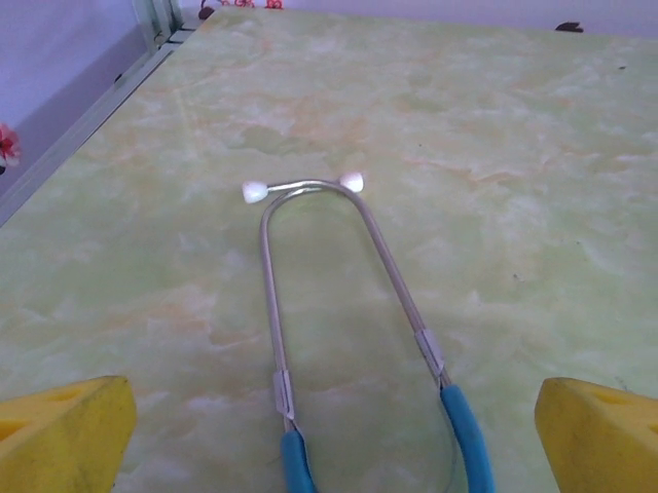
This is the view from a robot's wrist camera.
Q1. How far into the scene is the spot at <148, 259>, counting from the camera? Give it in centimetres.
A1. Around 20.2 cm

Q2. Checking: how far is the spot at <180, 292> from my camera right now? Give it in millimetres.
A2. Around 189 mm

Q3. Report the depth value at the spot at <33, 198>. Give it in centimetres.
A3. Around 23.1 cm

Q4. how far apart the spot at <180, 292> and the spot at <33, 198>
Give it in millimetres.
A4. Around 120 mm

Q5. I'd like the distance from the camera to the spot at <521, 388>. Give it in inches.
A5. Around 6.2 in

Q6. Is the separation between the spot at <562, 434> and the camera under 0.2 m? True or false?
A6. True

